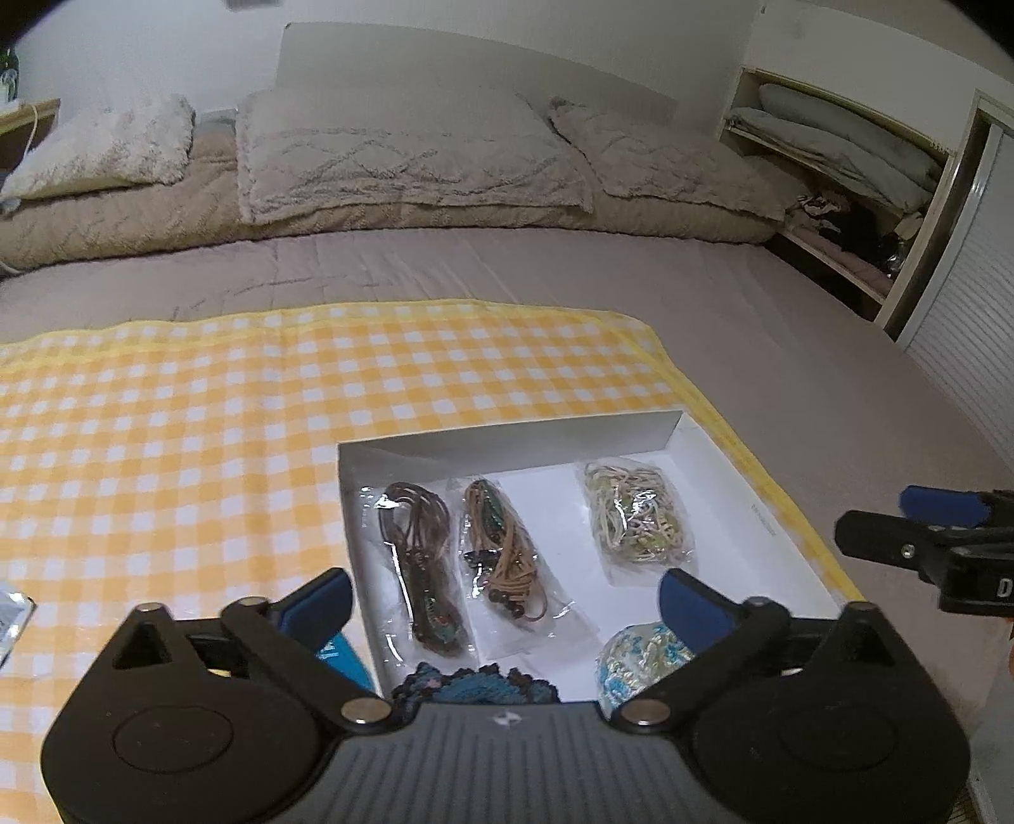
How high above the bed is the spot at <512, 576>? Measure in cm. Around 1.9 cm.
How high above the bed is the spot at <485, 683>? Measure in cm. Around 5.6 cm.
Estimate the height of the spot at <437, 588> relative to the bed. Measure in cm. Around 1.8 cm.
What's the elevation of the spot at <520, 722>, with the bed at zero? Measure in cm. Around 21.0 cm.
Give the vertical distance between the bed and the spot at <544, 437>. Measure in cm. Around 3.1 cm.
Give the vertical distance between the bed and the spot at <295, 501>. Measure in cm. Around 0.0 cm.
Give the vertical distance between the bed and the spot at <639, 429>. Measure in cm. Around 2.7 cm.
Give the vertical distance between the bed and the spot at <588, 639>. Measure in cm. Around 0.0 cm.
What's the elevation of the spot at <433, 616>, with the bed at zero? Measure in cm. Around 1.8 cm.
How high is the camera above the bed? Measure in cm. Around 27.6 cm.
